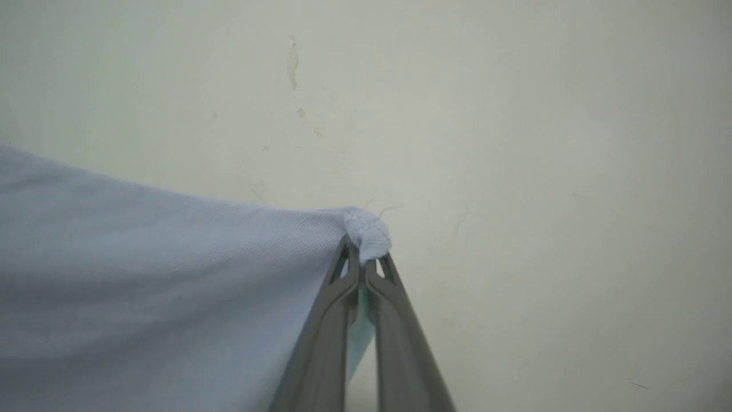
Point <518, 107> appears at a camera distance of 16.2 inches.
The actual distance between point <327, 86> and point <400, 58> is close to 5.0 inches.
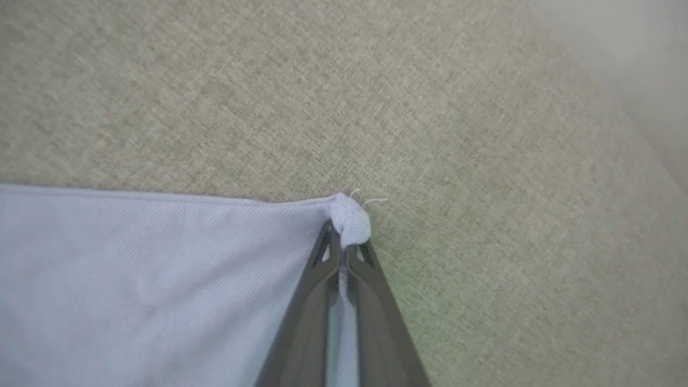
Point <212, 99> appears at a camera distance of 3.7 inches.
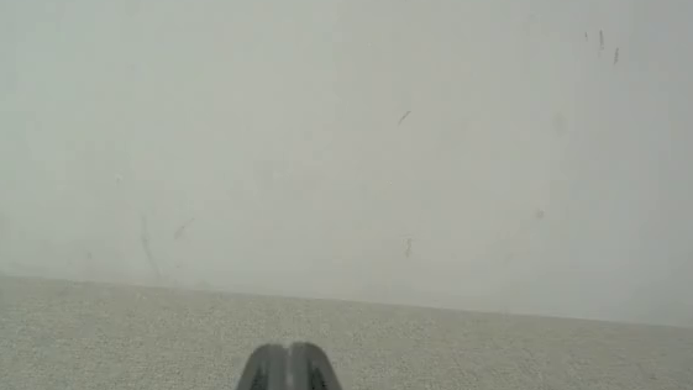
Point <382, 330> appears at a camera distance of 16.5 inches.
